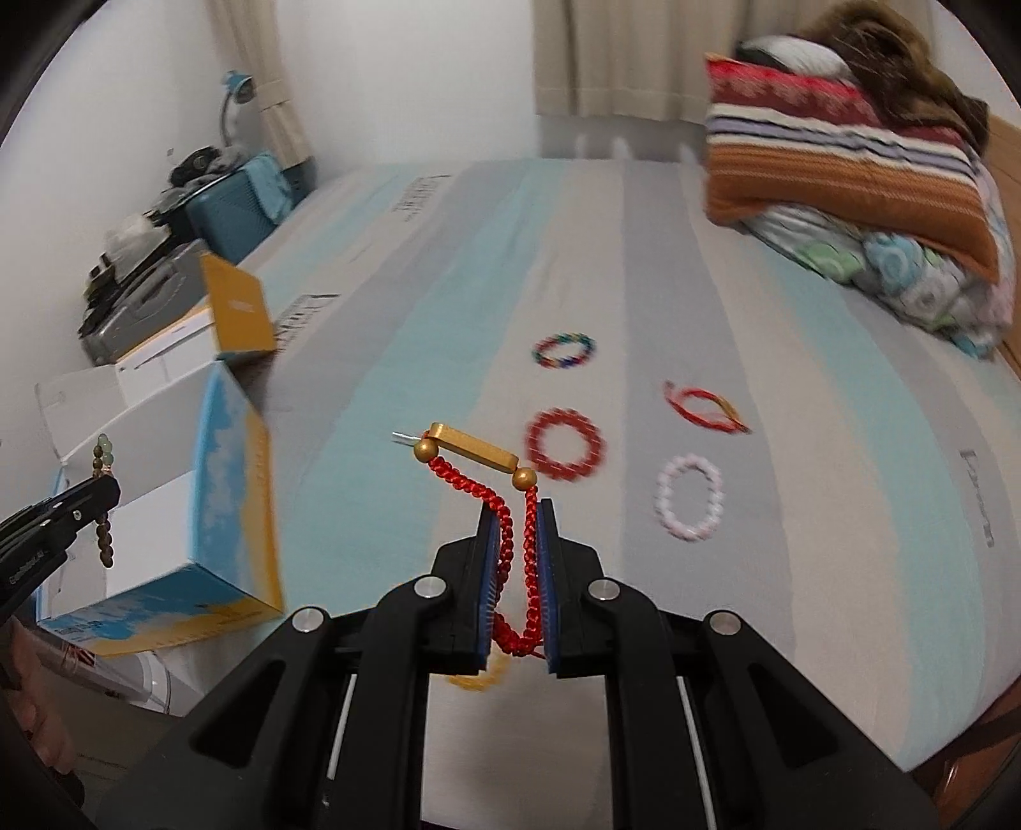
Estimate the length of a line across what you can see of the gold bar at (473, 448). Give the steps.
Physical size ≈ 3.1 cm
Opposite edges: (429, 430), (517, 467)
Size in the image = √((517 - 429)² + (467 - 430)²) = 95 px
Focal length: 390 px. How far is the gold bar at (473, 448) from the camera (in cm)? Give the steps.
Distance = focal length × physical size / size in the image = 390 × 3.1 / 95 = 12.7 cm
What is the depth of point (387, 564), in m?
0.290
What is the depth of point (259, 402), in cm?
43.2
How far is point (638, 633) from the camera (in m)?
0.060
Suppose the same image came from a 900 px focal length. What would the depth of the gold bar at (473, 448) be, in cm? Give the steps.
Distance = focal length × physical size / size in the image = 900 × 3.1 / 95 = 29.4 cm
